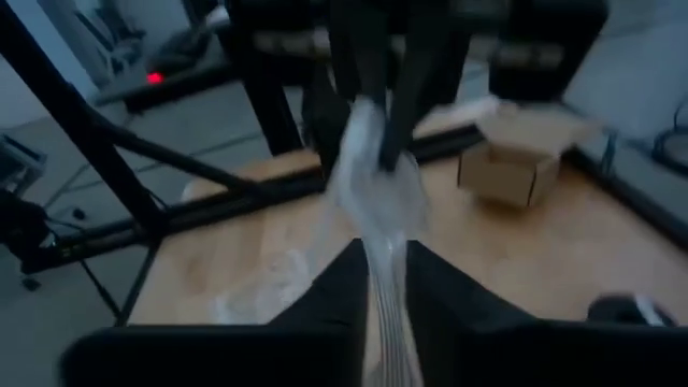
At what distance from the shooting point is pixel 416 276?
8.1 centimetres

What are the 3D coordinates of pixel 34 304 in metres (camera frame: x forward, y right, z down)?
(1.659, -1.500, 0.524)

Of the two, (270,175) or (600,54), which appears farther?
(600,54)

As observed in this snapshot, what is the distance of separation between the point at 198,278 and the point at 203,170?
180 millimetres

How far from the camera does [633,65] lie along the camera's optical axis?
2211 millimetres

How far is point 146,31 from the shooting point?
437.8 centimetres

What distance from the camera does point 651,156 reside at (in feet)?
5.037

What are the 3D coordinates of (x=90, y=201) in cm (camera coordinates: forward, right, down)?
(245.1, -182.0, 4.3)

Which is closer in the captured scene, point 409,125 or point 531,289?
point 409,125

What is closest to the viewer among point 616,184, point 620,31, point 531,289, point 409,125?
point 409,125

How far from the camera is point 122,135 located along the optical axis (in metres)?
0.544

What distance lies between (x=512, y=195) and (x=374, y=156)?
37.6 cm

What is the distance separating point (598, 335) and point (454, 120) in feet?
2.422

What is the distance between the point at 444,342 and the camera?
0.066 m

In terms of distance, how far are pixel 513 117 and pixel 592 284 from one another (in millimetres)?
331

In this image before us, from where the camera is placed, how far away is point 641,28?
102.20 inches

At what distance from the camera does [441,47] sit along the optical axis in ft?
0.535

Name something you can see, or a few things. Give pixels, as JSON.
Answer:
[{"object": "bag", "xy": [383, 253]}]
